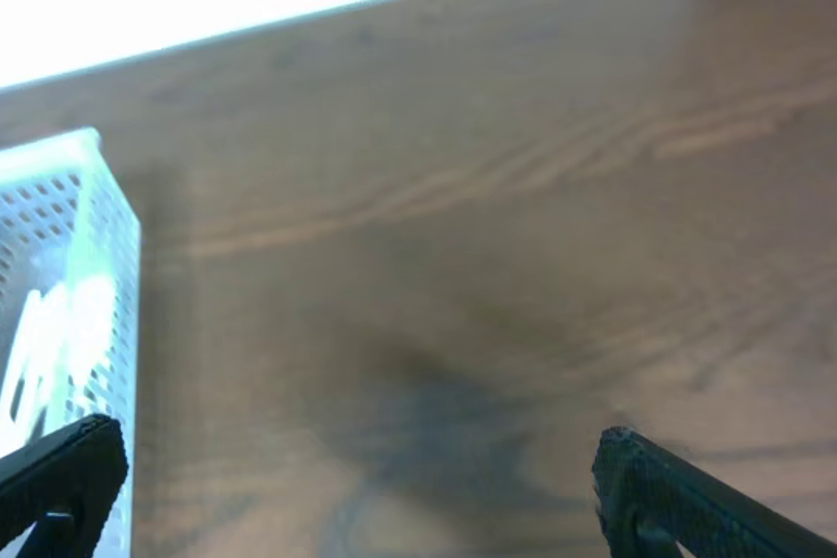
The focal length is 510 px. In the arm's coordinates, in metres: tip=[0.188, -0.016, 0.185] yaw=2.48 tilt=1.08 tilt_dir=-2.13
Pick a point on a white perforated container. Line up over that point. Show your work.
White perforated container: at (24, 227)
Where the gripper would land: below the picture
Offset right in the picture ≈ -0.298 m
Offset up in the picture ≈ 0.239 m
Picture right, in the arm's axes = (cos(yaw), sin(yaw)) = (cos(2.48), sin(2.48)) = (-0.789, 0.614)
Picture up, in the arm's axes = (-sin(yaw), cos(yaw)) = (-0.614, -0.789)
Move = offset right × picture right + offset up × picture up = -0.298 × (-0.789, 0.614) + 0.239 × (-0.614, -0.789) = (0.088, -0.372) m
Goal = tip + move = (0.188, -0.016) + (0.088, -0.372) = (0.276, -0.388) m
Length of the move = √(0.088² + (-0.372)²) = 0.382 m
Lined up already (within 0.02 m)? 0.382 ≥ 0.02, so no
